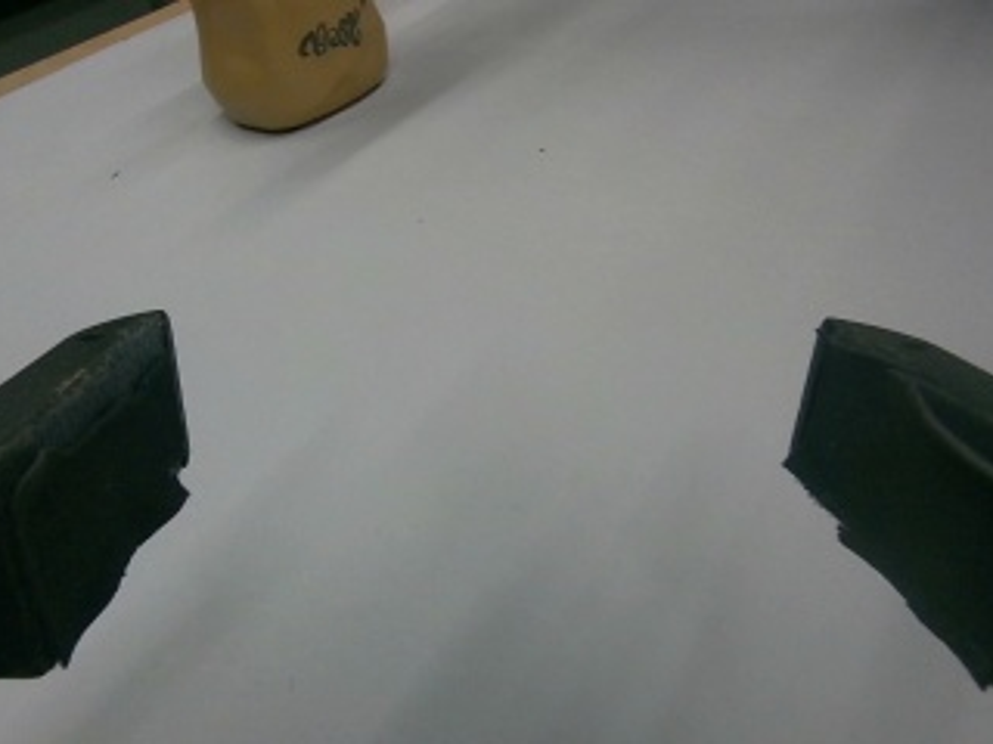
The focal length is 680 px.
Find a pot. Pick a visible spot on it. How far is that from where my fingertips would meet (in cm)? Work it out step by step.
Where the fingertips would meet: at (501, 384), depth ≈ 11.2 cm
Pot: at (290, 57), depth ≈ 27.2 cm
Ahead = object depth - fingertip depth = 27.2 - 11.2 = 16.0 cm
Right of the fingertips ≈ -7.1 cm
Down from the fingertips ≈ -13.0 cm
Distance = √(ahead² + right² + down²) = √(16.0² + (-7.1)² + (-13.0)²) = 21.8 cm
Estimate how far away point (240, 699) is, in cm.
13.1
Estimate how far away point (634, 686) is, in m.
0.124
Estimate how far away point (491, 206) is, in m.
0.238
